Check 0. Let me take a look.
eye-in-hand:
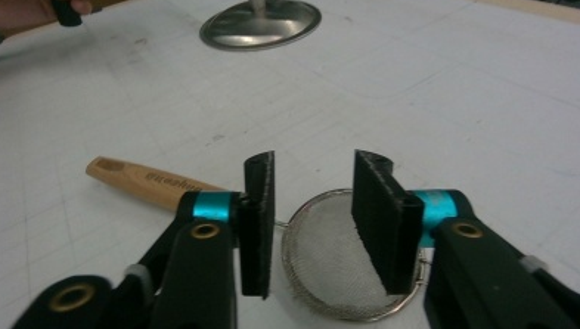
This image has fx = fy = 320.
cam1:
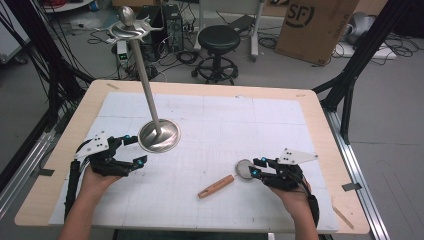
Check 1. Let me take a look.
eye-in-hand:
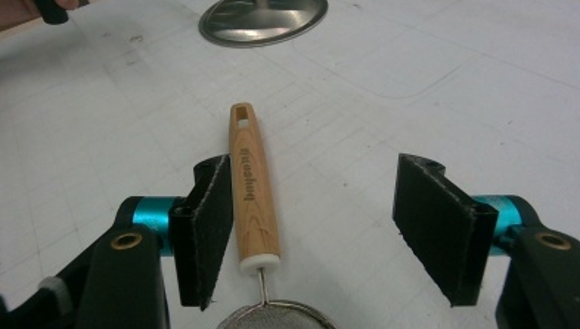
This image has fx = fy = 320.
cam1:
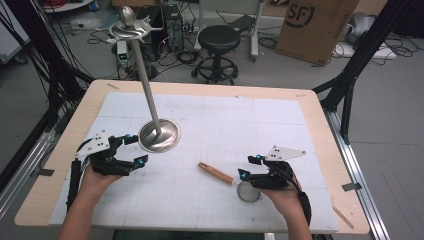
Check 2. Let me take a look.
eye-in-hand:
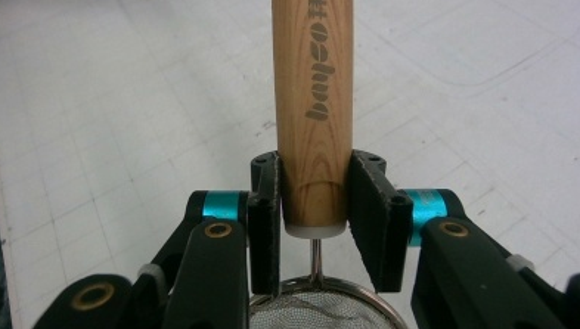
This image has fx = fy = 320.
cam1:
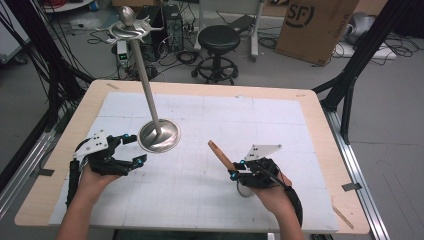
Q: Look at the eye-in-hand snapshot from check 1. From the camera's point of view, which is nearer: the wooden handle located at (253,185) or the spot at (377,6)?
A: wooden handle located at (253,185)
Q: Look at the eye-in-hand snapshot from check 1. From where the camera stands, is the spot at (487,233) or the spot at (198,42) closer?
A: spot at (487,233)
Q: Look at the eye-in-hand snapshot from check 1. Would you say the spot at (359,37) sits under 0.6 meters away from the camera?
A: yes
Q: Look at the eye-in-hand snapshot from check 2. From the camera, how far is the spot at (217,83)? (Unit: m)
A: 0.224
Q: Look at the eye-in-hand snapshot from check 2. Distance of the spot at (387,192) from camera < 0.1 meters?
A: yes
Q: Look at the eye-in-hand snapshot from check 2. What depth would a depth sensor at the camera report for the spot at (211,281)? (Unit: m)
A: 0.054
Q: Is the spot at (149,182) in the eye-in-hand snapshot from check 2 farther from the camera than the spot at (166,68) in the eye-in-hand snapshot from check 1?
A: no
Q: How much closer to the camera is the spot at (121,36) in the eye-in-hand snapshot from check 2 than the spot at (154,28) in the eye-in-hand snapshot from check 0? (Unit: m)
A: 0.162
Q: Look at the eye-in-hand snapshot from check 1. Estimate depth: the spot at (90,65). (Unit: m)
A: 0.341
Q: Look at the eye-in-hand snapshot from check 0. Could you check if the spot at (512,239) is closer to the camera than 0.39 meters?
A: yes
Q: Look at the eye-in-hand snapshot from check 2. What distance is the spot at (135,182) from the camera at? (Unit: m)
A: 0.185
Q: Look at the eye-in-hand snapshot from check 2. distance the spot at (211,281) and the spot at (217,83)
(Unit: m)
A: 0.190
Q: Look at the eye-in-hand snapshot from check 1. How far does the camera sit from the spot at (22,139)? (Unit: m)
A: 0.269
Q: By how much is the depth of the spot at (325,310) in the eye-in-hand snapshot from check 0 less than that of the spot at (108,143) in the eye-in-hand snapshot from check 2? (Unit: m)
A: 0.059
